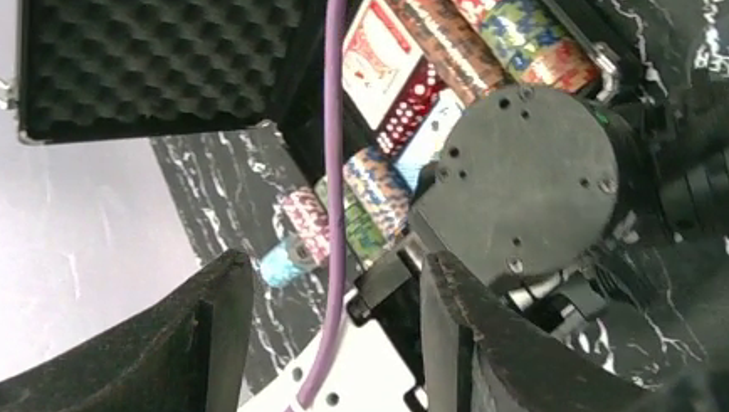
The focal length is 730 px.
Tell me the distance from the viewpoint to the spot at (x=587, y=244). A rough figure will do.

Somewhere near 205 mm.

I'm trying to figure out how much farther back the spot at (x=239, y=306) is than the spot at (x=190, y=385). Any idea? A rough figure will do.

Roughly 39 mm farther from the camera.

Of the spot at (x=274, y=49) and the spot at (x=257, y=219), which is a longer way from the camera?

The spot at (x=257, y=219), I'd say.

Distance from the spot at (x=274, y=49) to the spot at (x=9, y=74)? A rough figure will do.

Around 535 mm, point to point.

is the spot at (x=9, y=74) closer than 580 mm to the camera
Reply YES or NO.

NO

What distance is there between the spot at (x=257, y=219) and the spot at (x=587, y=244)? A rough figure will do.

roughly 632 mm

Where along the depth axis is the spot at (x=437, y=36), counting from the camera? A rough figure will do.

Roughly 450 mm from the viewpoint.

